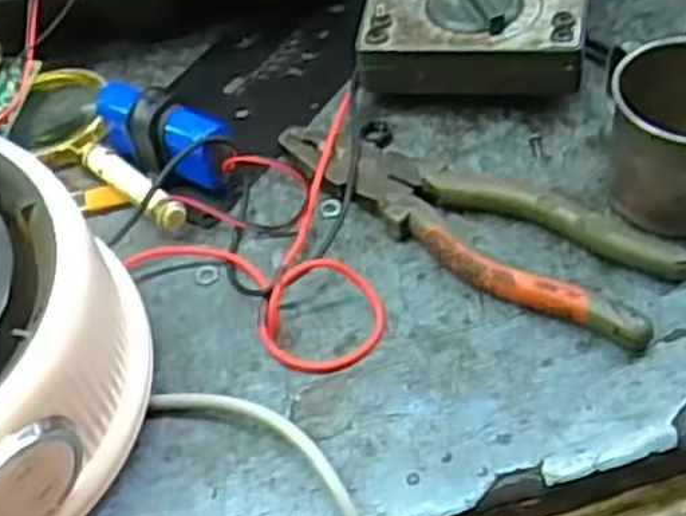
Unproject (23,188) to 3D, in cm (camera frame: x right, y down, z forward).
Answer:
(-11.5, -2.5, 33.8)

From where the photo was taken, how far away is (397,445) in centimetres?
35.1

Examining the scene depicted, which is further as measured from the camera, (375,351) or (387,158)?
(387,158)

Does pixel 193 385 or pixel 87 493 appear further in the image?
pixel 193 385

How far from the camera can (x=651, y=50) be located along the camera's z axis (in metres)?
0.397

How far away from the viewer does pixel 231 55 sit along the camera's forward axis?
520 millimetres

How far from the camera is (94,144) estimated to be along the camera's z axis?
0.461 metres

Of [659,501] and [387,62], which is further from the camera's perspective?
[387,62]

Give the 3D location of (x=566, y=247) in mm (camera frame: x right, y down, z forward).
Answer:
(99, -5, 407)

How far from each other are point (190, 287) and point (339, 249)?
6.9cm

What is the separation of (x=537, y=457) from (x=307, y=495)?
87 millimetres

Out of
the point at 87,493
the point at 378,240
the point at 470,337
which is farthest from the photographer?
the point at 378,240

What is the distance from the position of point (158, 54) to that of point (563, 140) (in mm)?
236

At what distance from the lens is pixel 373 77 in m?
0.458

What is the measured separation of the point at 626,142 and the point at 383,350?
13.6 cm

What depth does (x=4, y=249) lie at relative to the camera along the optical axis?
12.66 inches

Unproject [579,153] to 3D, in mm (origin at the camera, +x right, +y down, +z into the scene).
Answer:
(114, -50, 442)

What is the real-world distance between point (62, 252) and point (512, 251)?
192 mm

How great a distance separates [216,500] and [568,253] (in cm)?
18.3

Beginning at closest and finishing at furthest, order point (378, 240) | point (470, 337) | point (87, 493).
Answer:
point (87, 493) < point (470, 337) < point (378, 240)

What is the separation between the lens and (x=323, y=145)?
0.443 m

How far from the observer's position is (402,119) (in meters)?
0.469

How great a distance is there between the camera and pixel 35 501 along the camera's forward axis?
1.012ft
